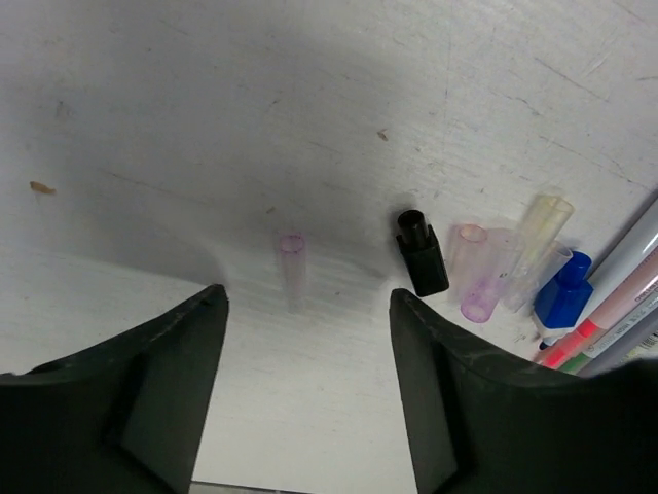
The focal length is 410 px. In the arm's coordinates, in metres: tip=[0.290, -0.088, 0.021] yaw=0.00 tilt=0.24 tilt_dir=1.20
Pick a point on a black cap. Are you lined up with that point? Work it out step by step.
Black cap: at (418, 247)
Where the gripper would land: (305, 281)
Gap right in the image ≈ 0.039 m
Gap up in the image ≈ 0.022 m
Image right, in the arm's axes = (cos(yaw), sin(yaw)) = (cos(0.00), sin(0.00)) = (1.000, 0.000)
Image up, in the arm's axes = (-sin(yaw), cos(yaw)) = (0.000, 1.000)
Move = gap right * image right + gap up * image up = 0.039 * (1.000, 0.000) + 0.022 * (0.000, 1.000) = (0.039, 0.022) m
New position = tip + move = (0.290, -0.088) + (0.039, 0.022) = (0.329, -0.066) m
Length of the move = sqrt(0.039^2 + 0.022^2) = 0.045 m
Lined up (within 0.02 m)? 0.045 >= 0.02, so no
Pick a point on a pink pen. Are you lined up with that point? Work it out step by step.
Pink pen: at (641, 282)
Where the gripper would land: (305, 281)
Gap right in the image ≈ 0.130 m
Gap up in the image ≈ -0.001 m
Image right, in the arm's axes = (cos(yaw), sin(yaw)) = (cos(0.00), sin(0.00)) = (1.000, 0.000)
Image up, in the arm's axes = (-sin(yaw), cos(yaw)) = (0.000, 1.000)
Move = gap right * image right + gap up * image up = 0.130 * (1.000, 0.000) + (-0.001) * (0.000, 1.000) = (0.130, -0.001) m
New position = tip + move = (0.290, -0.088) + (0.130, -0.001) = (0.420, -0.089) m
Length of the move = sqrt(0.130^2 + (-0.001)^2) = 0.130 m
Lined up (within 0.02 m)? 0.130 >= 0.02, so no
